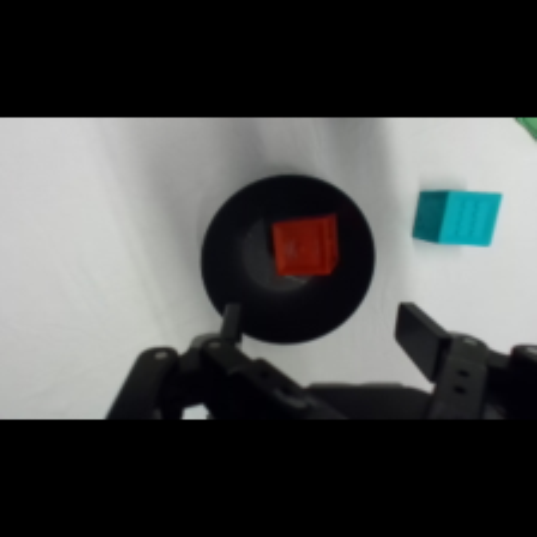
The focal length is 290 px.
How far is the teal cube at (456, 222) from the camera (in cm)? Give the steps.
Real size ≈ 5.0 cm
Edge pixels: (455, 242), (459, 192)
Apparent size = √((459 − 455)² + (242 − 192)²) = 50 px
Distance from the camera = focal length × real size / apparent size = 290 × 5.0 / 50 = 29.0 cm
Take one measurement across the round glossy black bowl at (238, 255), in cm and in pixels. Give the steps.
Real size ≈ 17.0 cm
Edge pixels: (202, 258), (372, 258)
Apparent size = 372 − 202 = 170 px
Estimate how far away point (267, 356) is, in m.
0.375
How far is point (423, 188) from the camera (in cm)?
33.3
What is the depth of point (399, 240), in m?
0.346
